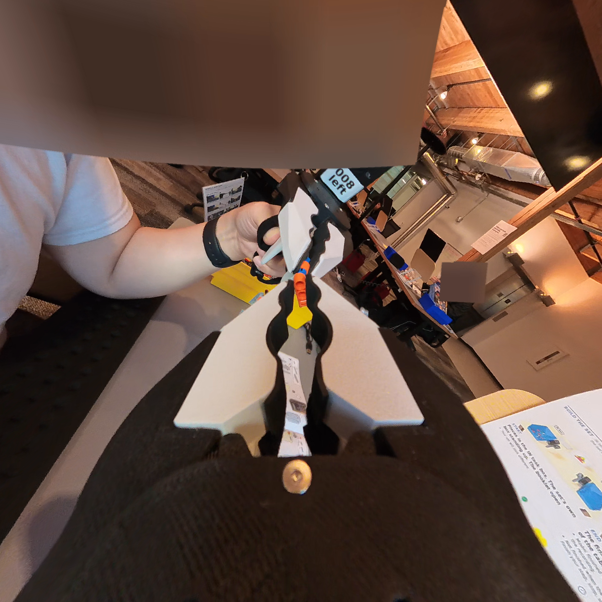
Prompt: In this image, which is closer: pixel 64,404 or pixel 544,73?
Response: pixel 64,404

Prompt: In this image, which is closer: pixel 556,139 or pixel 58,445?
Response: pixel 58,445

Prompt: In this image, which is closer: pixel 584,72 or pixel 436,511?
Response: pixel 436,511

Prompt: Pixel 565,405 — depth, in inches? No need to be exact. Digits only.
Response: 16

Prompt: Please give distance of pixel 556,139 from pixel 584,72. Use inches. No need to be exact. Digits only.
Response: 19

